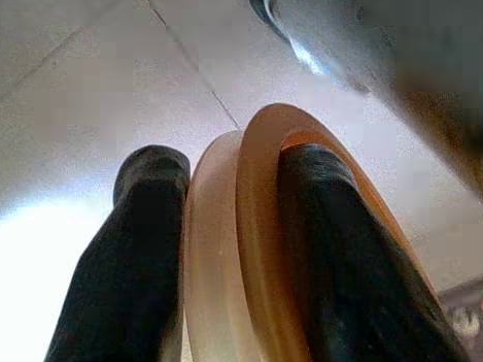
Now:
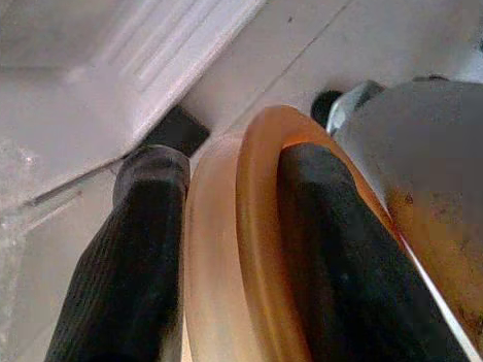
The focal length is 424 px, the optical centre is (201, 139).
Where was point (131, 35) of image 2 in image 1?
out of view
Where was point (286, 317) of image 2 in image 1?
on the gripper
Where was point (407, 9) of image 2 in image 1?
out of view
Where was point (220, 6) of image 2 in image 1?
out of view
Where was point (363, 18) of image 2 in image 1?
out of view
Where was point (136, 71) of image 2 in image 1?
out of view
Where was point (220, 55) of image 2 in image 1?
out of view
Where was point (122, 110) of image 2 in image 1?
out of view
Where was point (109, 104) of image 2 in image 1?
out of view
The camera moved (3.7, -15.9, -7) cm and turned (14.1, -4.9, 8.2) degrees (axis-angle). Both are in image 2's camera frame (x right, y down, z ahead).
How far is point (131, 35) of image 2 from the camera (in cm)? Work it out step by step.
Same point in image 1: out of view, so can't triangulate
Estimated depth ≈ 57.5 cm
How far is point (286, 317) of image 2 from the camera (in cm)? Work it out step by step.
Same point in image 1: it moves with the camera, so can't triangulate
Estimated depth ≈ 6.7 cm
